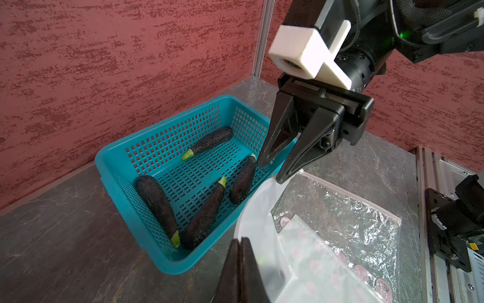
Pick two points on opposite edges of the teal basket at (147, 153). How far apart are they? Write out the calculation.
True size ≈ 36.3 cm
Edge pixels: (128, 227), (246, 104)
Size in the image = √((246 - 128)² + (227 - 104)²) = 170 px
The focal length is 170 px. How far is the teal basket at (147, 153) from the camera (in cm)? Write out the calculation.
Depth = focal length · true size / size in the image = 170 · 36.3 / 170 = 36.3 cm
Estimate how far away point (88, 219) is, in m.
0.333
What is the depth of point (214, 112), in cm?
47.6
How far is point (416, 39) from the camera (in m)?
0.170
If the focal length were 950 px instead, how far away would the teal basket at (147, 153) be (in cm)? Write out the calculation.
Depth = focal length · true size / size in the image = 950 · 36.3 / 170 = 202.9 cm
